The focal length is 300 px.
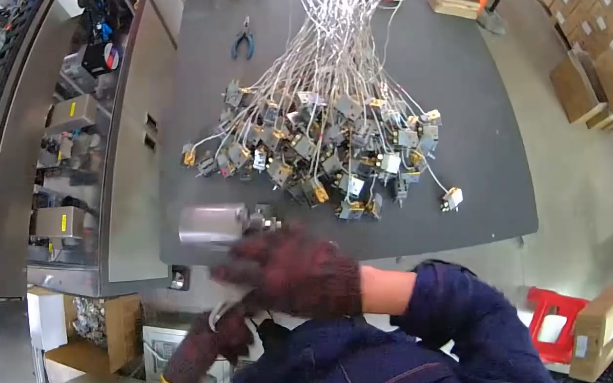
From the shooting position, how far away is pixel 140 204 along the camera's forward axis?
37.06 inches

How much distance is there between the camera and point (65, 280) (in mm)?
803

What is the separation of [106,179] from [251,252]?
63.7cm

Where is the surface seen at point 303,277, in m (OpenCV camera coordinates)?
(0.000, 0.085, 0.290)

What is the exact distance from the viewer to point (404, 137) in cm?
57.5

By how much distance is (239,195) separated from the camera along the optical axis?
2.091 ft

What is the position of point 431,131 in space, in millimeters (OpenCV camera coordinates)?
(295, -132, 646)

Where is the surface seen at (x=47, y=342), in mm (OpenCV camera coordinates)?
(-673, 447, 512)

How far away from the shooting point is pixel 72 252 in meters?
0.673

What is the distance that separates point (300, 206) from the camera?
0.629 m

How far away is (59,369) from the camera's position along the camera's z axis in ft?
2.695

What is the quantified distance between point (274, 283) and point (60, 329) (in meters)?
0.760

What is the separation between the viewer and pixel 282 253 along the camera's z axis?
1.039 feet

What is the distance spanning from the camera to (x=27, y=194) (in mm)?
441
